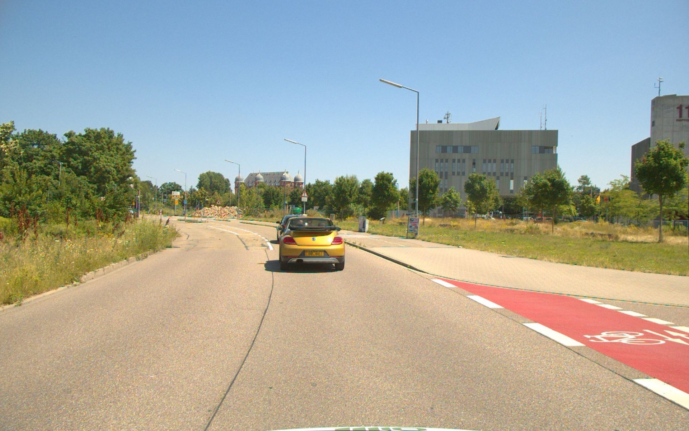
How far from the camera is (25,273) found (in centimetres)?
1085

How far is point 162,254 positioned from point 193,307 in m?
14.3

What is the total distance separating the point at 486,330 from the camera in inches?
312

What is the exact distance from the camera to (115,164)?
6571 cm

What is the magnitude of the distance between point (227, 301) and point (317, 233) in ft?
17.3

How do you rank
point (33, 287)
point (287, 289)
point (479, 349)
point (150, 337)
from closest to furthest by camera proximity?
point (479, 349), point (150, 337), point (33, 287), point (287, 289)

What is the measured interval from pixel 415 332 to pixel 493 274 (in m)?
7.88

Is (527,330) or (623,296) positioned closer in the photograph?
(527,330)

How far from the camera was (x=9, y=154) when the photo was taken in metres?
30.8

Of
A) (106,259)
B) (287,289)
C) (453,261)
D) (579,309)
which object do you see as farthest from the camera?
(453,261)

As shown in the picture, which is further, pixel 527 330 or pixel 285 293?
pixel 285 293

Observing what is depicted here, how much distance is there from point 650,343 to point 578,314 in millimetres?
2112

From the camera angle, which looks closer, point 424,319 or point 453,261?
point 424,319

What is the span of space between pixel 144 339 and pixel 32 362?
1391mm

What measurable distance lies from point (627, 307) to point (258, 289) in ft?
23.1

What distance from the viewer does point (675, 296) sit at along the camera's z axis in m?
11.2

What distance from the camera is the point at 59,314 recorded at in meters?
9.06

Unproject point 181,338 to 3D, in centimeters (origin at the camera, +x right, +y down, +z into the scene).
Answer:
(-213, 152, 732)

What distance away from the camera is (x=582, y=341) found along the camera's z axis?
7294 mm

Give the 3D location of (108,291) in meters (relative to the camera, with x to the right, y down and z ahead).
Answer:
(-4.89, 1.53, 11.73)

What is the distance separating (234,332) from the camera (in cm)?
775

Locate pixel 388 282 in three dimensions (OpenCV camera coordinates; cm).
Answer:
(90, 157, 1365)

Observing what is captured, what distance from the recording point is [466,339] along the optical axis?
7.36 metres
